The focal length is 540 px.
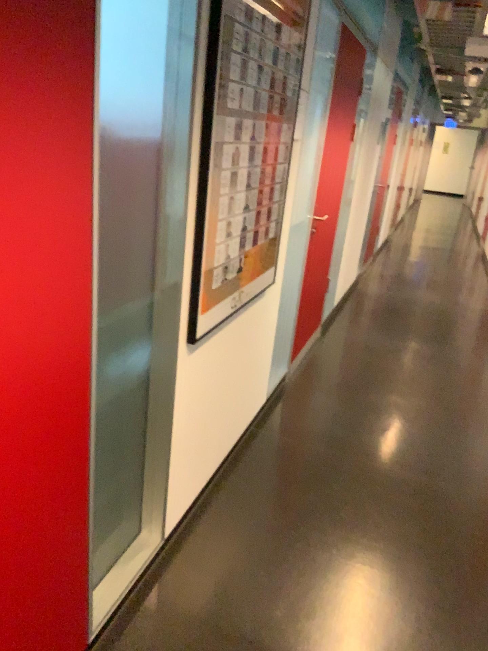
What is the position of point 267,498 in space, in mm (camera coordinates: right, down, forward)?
(105, 796, 2406)

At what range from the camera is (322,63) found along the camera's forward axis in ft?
9.17

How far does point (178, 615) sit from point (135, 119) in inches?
60.7

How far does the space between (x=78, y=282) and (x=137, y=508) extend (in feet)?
3.67

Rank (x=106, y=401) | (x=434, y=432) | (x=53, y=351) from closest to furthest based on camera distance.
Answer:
1. (x=53, y=351)
2. (x=106, y=401)
3. (x=434, y=432)

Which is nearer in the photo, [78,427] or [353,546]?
[78,427]

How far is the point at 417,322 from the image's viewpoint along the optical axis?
4961 millimetres

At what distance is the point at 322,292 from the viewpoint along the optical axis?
4.30 metres

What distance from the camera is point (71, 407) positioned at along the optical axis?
4.06ft

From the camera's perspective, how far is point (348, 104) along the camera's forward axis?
3.71m

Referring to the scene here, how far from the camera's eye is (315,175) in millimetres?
3094

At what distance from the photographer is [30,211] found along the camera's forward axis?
98cm

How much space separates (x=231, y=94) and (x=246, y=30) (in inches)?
8.3

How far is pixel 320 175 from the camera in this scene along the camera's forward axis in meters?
3.31

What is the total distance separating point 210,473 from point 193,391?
0.64 m

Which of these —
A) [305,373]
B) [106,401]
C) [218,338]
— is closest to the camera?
[106,401]

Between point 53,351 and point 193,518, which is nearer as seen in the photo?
point 53,351

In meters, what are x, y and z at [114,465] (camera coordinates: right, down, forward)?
(-0.43, 0.49, 1.81)

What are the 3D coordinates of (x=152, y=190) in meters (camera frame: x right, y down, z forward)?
(-0.26, -0.37, 1.59)

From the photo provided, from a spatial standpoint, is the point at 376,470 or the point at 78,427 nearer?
the point at 78,427

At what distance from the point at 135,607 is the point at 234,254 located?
49.5 inches

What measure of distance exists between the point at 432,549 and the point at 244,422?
1049 mm

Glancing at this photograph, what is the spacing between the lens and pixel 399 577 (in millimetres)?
2047
